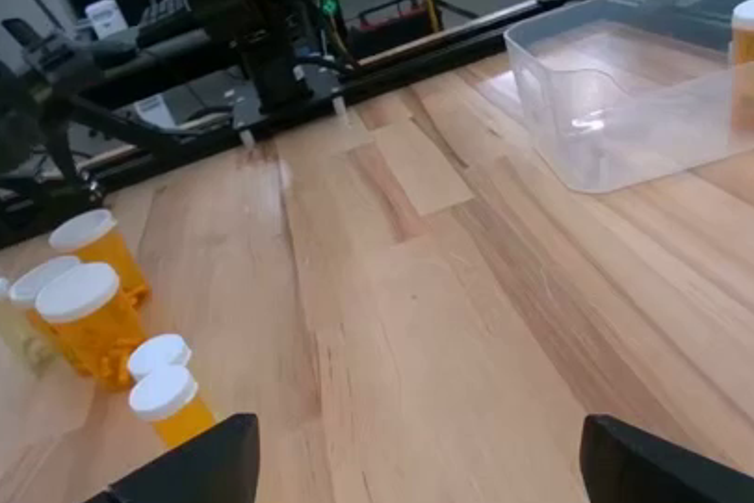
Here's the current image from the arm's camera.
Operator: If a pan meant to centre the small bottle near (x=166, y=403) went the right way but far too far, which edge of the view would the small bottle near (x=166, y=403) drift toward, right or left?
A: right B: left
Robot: A
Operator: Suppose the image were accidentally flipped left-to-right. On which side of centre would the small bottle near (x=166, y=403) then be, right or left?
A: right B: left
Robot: A
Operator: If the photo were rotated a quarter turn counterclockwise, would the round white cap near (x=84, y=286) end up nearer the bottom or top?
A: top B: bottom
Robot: B
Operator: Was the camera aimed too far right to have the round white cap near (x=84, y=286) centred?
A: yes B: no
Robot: A
